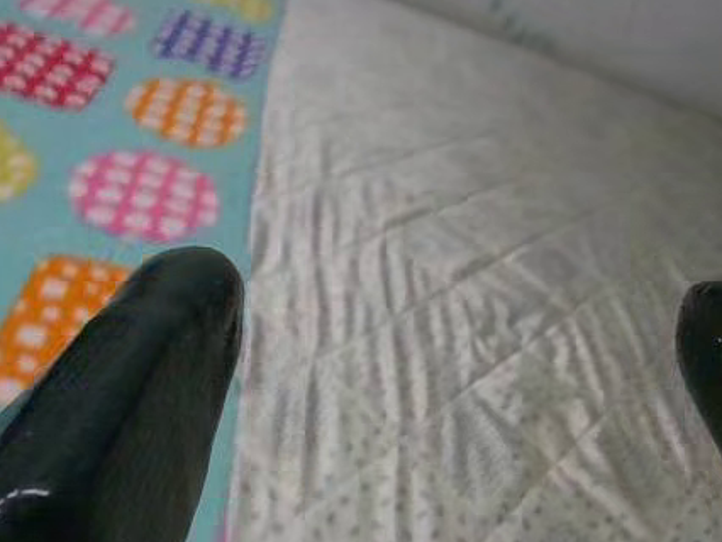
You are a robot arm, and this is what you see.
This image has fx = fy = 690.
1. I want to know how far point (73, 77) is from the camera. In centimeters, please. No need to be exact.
Approximately 71 cm
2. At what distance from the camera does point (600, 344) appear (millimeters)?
Approximately 684 mm
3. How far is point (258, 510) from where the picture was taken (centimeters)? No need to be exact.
Approximately 44 cm
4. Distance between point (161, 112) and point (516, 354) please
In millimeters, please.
Approximately 432 mm
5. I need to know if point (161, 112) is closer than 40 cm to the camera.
Nope
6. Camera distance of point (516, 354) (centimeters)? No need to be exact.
Approximately 63 cm
